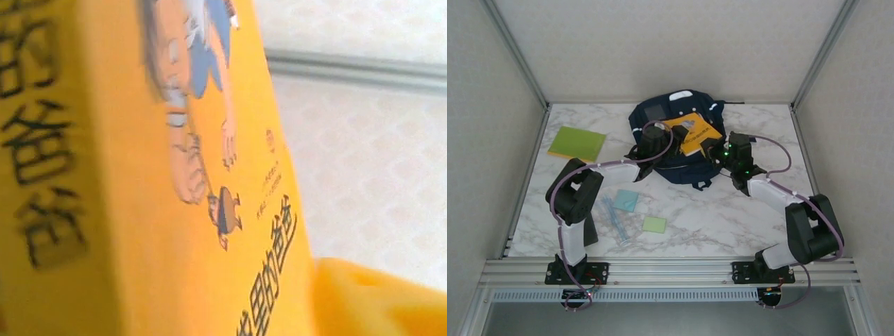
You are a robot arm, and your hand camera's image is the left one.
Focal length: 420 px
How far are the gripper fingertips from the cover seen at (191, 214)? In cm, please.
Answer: roughly 4.0 cm
